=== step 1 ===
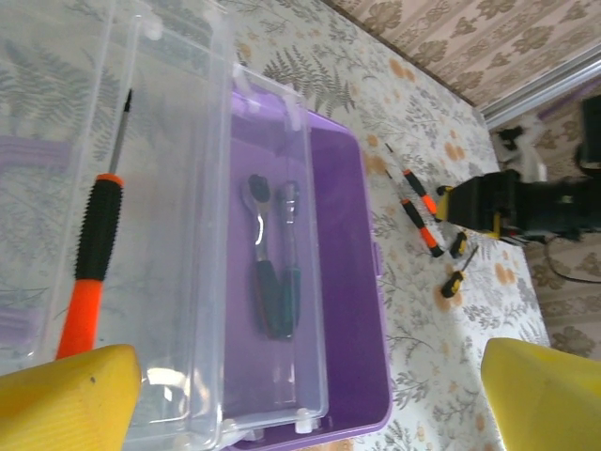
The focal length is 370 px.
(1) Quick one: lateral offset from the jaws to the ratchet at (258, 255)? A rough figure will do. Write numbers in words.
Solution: Left: four centimetres.
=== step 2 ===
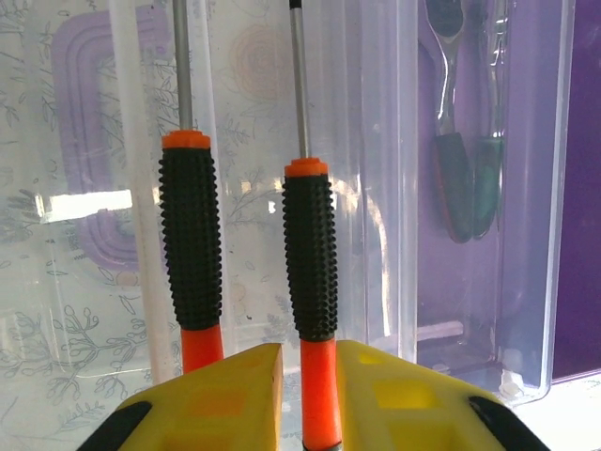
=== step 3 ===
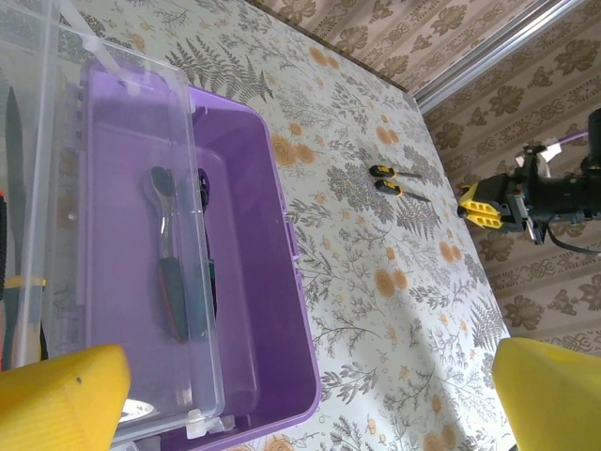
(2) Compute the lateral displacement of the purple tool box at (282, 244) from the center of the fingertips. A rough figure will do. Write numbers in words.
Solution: Left: two centimetres.
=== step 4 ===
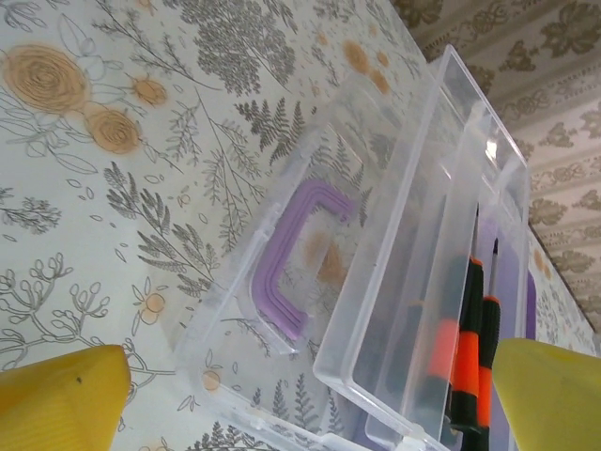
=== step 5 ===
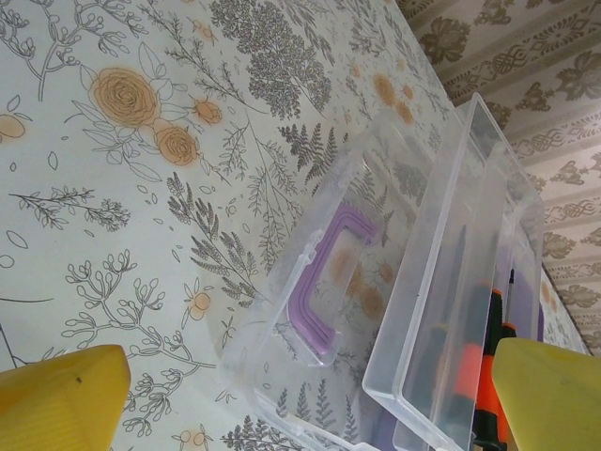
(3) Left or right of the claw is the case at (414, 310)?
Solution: Right.
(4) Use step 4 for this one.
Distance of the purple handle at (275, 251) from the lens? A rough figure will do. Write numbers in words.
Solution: Twenty-seven centimetres.
